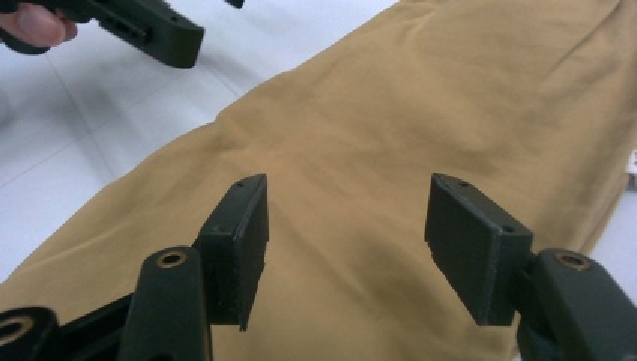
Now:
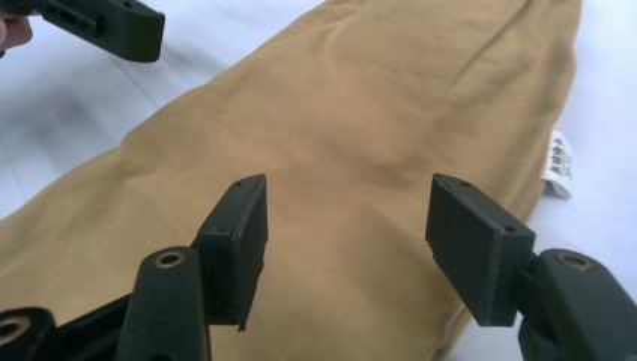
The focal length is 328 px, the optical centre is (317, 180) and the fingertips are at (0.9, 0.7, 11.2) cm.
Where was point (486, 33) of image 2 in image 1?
[576, 34]
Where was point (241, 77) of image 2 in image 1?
[331, 63]
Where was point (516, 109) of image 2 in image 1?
[602, 106]
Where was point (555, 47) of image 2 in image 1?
out of view
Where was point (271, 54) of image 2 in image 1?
[357, 44]
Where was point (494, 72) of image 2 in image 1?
[584, 70]
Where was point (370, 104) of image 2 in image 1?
[458, 95]
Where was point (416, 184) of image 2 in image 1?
[503, 171]
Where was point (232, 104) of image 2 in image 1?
[320, 89]
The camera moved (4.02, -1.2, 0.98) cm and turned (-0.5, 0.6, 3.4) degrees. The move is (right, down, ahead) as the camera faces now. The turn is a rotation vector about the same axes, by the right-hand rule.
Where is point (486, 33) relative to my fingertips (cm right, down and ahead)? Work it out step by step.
Match in image 1: (576, 34)
Lens distortion: small
With the camera's turn undone = (576, 34) rotated by (0.5, -0.6, -3.4) degrees = (562, 17)
Shift in x = 562 − 486 = 76 px
Pixels from centre = 562 − 317 = 245 px
Depth = (focal length × move right − pixels from centre × move ahead) ÷ shift = (328 × 4.02 − 245 × 0.98) ÷ 76 = (1318.56 − 240.1) ÷ 76 = 1078.46 ÷ 76 = 14.2 cm
Right of the camera = (x − centre x) × depth ÷ focal length = (486 − 317) × 14.2 ÷ 328 = 7.3 cm
Down from the camera = (y − centre y) × depth ÷ focal length = (33 − 180) × 14.2 ÷ 328 = -6.4 cm
From the fingertips = (right, down, depth) − fingertips = (7.3, -6.4, 14.2) − (0.9, 0.7, 11.2) = (6.4, -7.1, 3.0) cm
Between the fingers? no
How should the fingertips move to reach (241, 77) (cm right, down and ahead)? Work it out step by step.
Match in image 1: (331, 63)
Lens distortion: small
With the camera's turn undone = (331, 63) rotated by (0.5, -0.6, -3.4) degrees = (321, 59)
Shift in x = 321 − 241 = 80 px
Pixels from centre = 321 − 317 = 4 px
Depth = (focal length × move right − pixels from centre × move ahead) ÷ shift = (328 × 4.02 − 4 × 0.98) ÷ 80 = (1318.56 − 3.92) ÷ 80 = 1314.64 ÷ 80 = 16.4 cm
Right of the camera = (x − centre x) × depth ÷ focal length = (241 − 317) × 16.4 ÷ 328 = -3.8 cm
Down from the camera = (y − centre y) × depth ÷ focal length = (77 − 180) × 16.4 ÷ 328 = -5.1 cm
From the fingertips = (right, down, depth) − fingertips = (-3.8, -5.1, 16.4) − (0.9, 0.7, 11.2) = (-4.7, -5.8, 5.2) cm
Between the fingers? no
